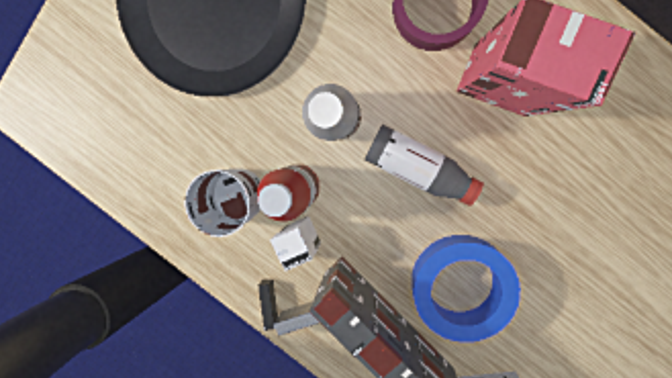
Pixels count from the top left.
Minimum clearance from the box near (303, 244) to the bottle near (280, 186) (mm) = 11
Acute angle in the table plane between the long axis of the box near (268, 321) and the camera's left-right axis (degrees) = 84
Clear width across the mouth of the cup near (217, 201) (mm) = 67
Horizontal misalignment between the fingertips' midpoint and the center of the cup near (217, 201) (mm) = 156
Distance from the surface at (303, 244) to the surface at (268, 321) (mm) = 136
